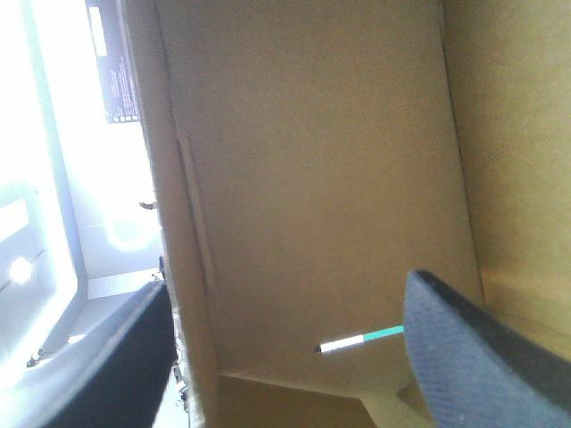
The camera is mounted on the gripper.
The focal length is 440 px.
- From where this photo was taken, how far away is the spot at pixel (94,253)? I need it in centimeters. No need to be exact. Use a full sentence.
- From where the picture was taken, the spot at pixel (94,253) is about 371 cm away.
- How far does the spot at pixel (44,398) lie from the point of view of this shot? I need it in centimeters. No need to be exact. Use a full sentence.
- Measured from the camera, the spot at pixel (44,398) is 7 cm away.
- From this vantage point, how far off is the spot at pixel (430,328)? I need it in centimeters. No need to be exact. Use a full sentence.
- The range from the camera to the spot at pixel (430,328) is 10 cm.
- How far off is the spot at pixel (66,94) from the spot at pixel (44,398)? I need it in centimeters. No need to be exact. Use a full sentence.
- A string stretched from the spot at pixel (44,398) to the spot at pixel (66,94) would measure 378 cm.
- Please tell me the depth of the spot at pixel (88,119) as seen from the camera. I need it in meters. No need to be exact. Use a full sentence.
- From the viewpoint of this photo, the spot at pixel (88,119) is 3.56 m away.
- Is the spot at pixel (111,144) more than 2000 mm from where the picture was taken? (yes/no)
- yes
